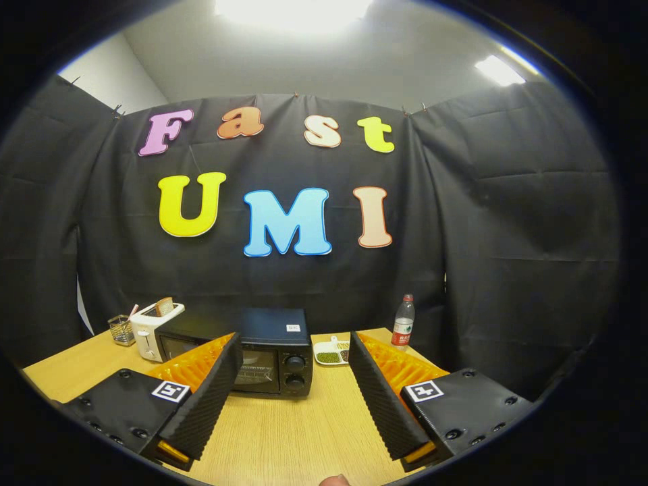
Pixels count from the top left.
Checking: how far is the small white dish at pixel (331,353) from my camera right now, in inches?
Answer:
The depth is 22 in.
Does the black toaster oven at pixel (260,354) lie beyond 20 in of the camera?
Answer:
Nope
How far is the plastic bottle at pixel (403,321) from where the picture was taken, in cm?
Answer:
It's roughly 61 cm from the lens.
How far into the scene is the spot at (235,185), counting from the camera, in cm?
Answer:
Approximately 82 cm.
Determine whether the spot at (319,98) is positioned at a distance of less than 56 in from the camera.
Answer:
Yep
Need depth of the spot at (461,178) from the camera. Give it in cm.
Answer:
I'd estimate 81 cm.
